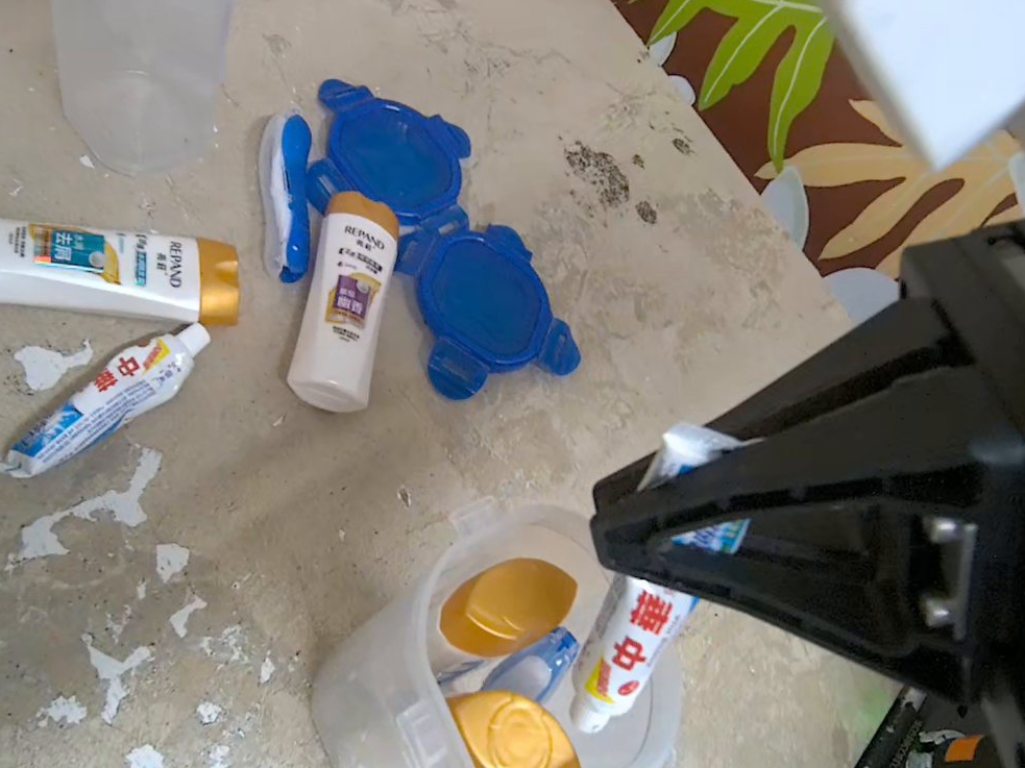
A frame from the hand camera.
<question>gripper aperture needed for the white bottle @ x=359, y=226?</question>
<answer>0.038 m.</answer>
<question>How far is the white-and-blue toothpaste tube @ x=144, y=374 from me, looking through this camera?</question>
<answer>0.306 m.</answer>
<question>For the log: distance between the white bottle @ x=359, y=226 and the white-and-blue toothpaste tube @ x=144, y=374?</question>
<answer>0.133 m.</answer>
